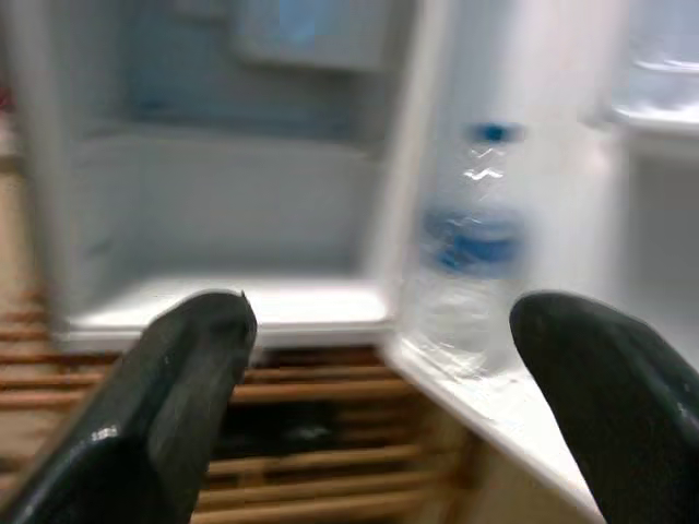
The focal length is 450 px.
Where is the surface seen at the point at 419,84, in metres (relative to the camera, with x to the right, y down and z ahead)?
(0.056, -0.149, 0.374)

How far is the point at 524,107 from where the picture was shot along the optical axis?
0.362m

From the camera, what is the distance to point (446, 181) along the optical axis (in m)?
0.371

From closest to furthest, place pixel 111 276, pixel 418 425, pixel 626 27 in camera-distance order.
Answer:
1. pixel 626 27
2. pixel 111 276
3. pixel 418 425

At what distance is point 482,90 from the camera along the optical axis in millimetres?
380

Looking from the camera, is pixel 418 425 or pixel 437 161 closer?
pixel 437 161

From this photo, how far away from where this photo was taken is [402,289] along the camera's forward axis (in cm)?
40.8

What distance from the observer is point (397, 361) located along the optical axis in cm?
42.4

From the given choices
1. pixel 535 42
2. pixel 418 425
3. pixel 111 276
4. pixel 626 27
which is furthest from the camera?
pixel 418 425

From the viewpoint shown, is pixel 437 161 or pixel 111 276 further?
pixel 111 276

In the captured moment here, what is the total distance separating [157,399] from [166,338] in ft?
0.039

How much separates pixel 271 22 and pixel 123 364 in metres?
0.511

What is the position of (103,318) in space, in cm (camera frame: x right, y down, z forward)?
(-26.6, 6.0, 47.0)

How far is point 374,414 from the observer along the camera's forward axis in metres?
0.752

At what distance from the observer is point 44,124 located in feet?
1.278

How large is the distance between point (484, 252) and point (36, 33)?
0.410 metres

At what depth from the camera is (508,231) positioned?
0.365m

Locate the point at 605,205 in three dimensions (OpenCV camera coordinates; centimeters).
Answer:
(18.0, -4.0, 31.6)

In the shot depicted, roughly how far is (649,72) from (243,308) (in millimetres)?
294

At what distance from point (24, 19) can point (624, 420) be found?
1.573ft

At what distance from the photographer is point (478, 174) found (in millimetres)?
348

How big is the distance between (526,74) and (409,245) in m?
0.168

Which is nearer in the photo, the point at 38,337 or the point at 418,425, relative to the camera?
the point at 38,337
